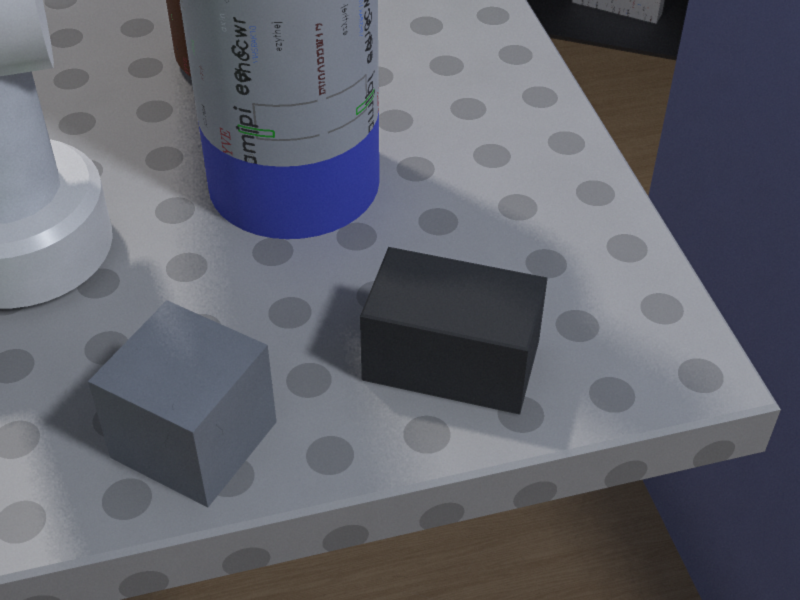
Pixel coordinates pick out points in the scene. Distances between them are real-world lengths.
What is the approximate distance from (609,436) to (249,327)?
0.145m

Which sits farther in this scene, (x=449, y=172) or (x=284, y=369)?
(x=449, y=172)

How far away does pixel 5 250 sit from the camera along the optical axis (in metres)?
0.449

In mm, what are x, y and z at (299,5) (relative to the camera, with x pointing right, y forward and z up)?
(-36, 421, 105)

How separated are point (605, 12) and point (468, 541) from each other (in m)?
1.203

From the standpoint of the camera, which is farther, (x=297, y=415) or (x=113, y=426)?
(x=297, y=415)

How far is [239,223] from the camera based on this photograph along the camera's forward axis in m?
0.504

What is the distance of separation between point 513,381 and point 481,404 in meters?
0.020

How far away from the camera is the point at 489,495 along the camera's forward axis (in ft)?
1.415

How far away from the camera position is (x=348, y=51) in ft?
1.467

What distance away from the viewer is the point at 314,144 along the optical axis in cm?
46.8

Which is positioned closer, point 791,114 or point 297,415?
point 297,415

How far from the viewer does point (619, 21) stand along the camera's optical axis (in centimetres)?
224.4

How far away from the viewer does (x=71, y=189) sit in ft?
1.543

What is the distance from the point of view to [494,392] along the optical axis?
1.416 ft

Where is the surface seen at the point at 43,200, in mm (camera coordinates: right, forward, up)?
(-139, 461, 39)

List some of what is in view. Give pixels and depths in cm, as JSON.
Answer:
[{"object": "box", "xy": [452, 329], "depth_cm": 41.7}]
